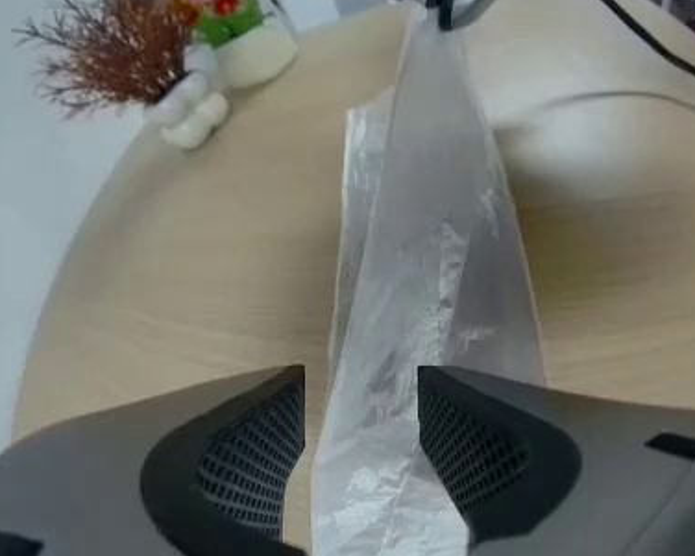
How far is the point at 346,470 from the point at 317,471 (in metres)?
0.016

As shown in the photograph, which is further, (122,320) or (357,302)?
(122,320)

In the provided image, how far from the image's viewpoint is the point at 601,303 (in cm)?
10.8

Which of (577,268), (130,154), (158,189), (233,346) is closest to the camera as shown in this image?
(577,268)

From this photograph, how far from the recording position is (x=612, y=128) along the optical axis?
13.0cm

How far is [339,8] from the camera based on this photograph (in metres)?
1.006

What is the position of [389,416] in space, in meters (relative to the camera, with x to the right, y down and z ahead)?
(0.019, 0.068, 0.132)

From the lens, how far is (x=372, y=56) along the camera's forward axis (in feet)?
0.892

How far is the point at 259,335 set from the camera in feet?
0.584

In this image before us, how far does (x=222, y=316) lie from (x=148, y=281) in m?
0.123

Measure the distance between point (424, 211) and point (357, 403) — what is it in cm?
11.6

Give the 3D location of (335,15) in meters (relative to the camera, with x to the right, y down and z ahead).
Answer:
(-0.067, -1.109, 0.877)

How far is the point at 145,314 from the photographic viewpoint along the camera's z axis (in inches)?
9.19

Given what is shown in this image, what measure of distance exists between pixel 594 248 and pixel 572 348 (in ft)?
0.179

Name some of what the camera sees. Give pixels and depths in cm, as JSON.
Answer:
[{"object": "bag", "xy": [422, 242], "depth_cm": 15.9}]

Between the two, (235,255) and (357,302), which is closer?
(357,302)

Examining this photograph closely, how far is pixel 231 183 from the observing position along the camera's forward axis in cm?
26.0

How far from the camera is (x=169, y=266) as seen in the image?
0.247m
